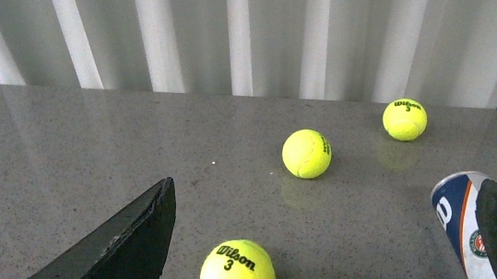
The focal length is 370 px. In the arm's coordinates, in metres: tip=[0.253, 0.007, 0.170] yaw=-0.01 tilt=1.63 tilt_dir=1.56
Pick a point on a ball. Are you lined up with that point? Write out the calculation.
Ball: at (238, 278)
Spot straight below the gripper: below the picture
Offset right in the picture ≈ -0.047 m
Offset up in the picture ≈ 0.137 m
Picture right, in the arm's axes = (cos(yaw), sin(yaw)) = (cos(-0.01), sin(-0.01)) = (1.000, -0.010)
Picture up, in the arm's axes = (-sin(yaw), cos(yaw)) = (0.010, 1.000)
Move = offset right × picture right + offset up × picture up = -0.047 × (1.000, -0.010) + 0.137 × (0.010, 1.000) = (-0.046, 0.137) m
Goal = tip + move = (0.253, 0.007) + (-0.046, 0.137) = (0.207, 0.144) m
Length of the move = √((-0.046)² + 0.137²) = 0.145 m
Lined up (within 0.02 m)? 0.145 ≥ 0.02, so no
